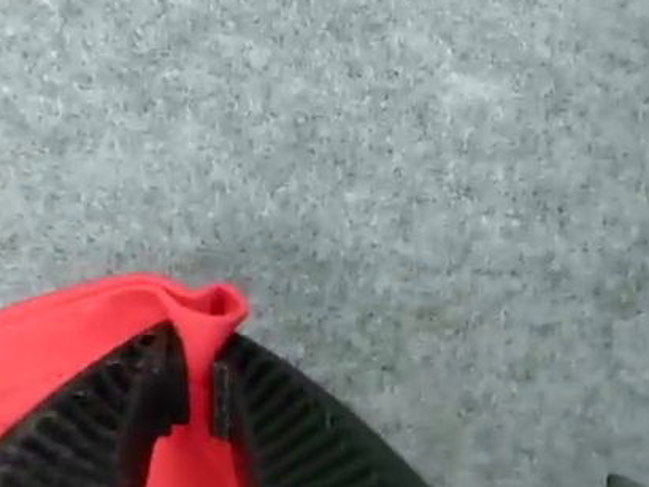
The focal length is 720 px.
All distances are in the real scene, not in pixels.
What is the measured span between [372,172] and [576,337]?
0.055 meters

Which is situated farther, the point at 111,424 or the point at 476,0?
the point at 476,0

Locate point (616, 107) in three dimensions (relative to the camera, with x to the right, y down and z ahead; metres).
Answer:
(0.064, -0.030, 0.168)

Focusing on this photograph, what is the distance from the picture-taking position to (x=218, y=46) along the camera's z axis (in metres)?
0.159

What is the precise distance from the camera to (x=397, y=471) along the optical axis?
0.318 ft

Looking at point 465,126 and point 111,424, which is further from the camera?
point 465,126

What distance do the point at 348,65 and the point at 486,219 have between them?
0.148ft

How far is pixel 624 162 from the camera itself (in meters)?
0.166

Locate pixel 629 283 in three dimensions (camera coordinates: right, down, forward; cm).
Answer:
(6.4, 0.8, 16.1)

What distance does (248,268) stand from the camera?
15.2 centimetres

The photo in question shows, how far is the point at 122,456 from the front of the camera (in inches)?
3.78

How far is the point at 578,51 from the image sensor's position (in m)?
0.169

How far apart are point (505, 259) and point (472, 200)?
14 millimetres

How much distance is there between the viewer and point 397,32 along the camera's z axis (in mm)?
165

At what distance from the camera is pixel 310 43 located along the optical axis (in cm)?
16.2

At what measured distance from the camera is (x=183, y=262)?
0.493ft

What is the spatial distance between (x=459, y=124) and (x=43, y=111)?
9.1cm

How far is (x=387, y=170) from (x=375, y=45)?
0.094 ft

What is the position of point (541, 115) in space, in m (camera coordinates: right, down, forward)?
(0.047, -0.028, 0.165)

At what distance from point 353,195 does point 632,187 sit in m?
0.060
